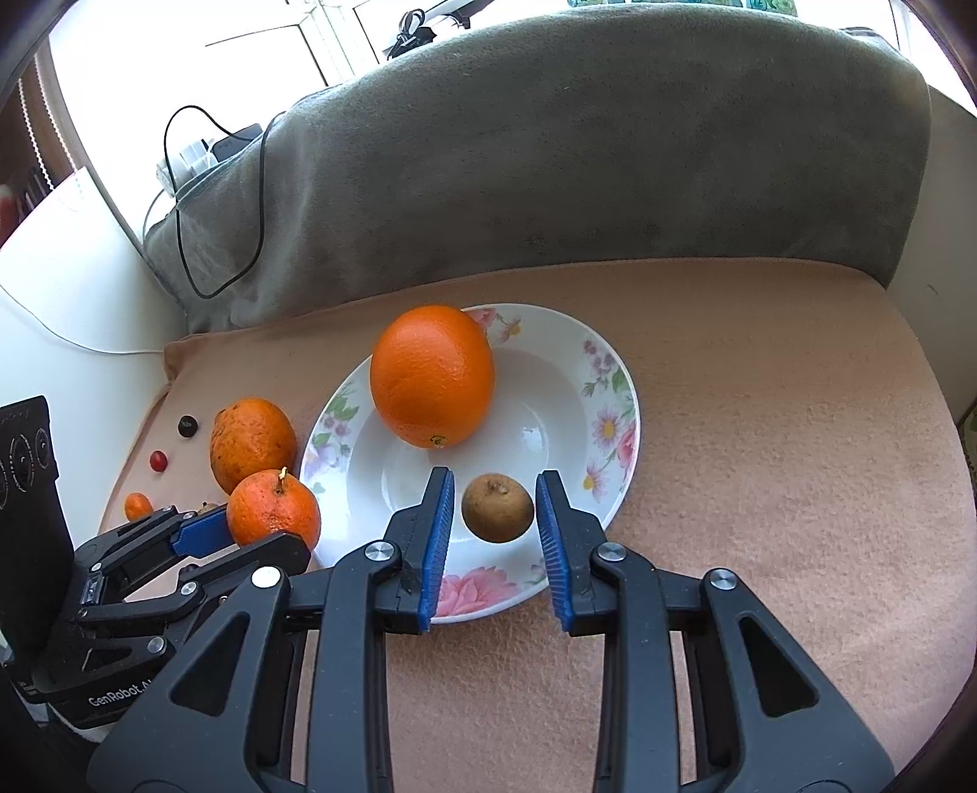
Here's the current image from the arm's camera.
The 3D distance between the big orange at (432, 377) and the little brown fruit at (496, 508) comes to 3.0 inches.
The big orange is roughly 2.5 inches across.
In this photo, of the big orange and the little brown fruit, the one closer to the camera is the little brown fruit.
